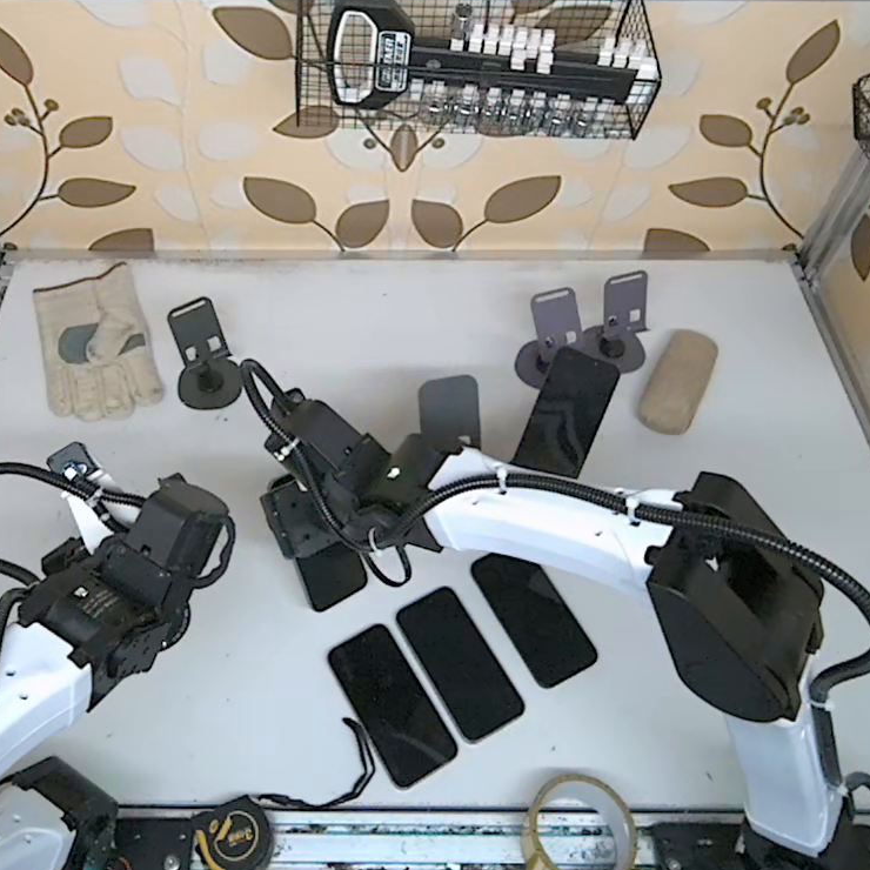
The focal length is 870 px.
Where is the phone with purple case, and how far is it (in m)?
(385, 693), 0.870 m
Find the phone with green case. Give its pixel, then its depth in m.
(439, 628), 0.889 m
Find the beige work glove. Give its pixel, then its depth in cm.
(93, 333), 112.5 cm
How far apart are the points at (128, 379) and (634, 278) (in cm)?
63.2
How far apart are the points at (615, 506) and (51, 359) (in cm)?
78.6
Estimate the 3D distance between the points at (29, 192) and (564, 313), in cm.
73.7
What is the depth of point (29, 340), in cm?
114.0
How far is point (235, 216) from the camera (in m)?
1.214
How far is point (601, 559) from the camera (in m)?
0.534
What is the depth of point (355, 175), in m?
1.155
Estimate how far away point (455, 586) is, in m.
0.921
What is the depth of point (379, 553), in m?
0.644
